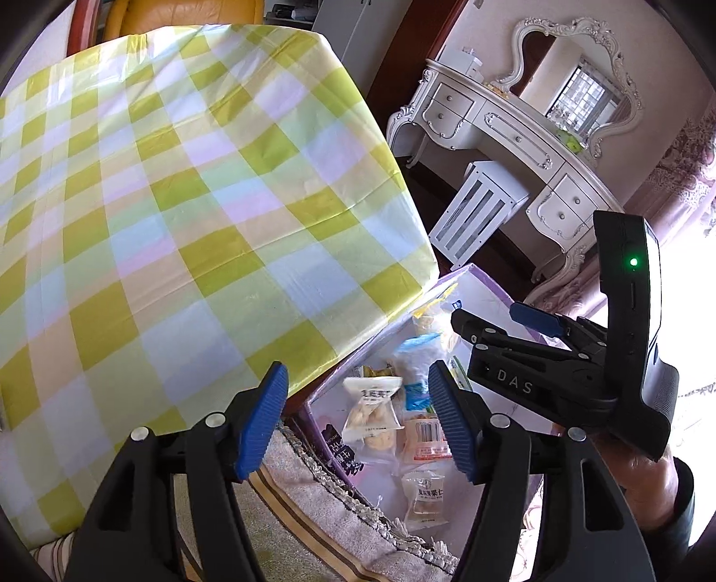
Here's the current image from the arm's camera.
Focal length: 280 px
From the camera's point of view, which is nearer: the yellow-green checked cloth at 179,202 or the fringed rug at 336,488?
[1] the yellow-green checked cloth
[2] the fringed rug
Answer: 2
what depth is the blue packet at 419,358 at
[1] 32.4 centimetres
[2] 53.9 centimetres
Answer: 1
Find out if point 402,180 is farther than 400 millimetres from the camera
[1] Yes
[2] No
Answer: 2
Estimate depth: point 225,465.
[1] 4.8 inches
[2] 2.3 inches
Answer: 2
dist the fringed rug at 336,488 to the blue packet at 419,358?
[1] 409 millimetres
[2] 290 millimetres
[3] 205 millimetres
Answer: 3
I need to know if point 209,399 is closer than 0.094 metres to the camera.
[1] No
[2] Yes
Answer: 1
